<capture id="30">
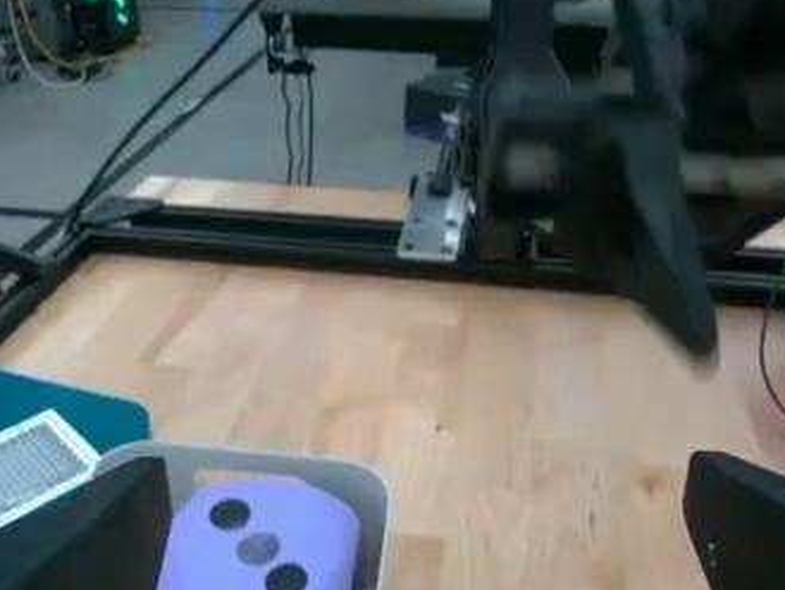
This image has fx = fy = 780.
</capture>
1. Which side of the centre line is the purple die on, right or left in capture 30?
left
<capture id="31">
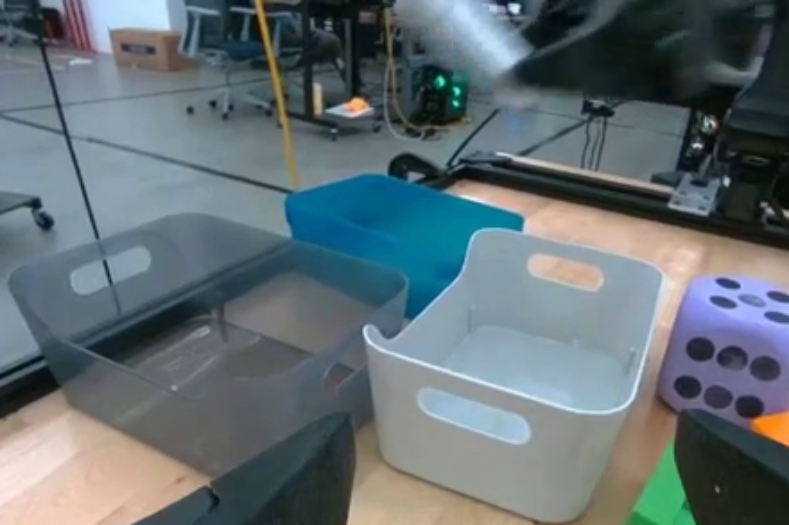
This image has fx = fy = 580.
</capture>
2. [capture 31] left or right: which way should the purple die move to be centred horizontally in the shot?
left
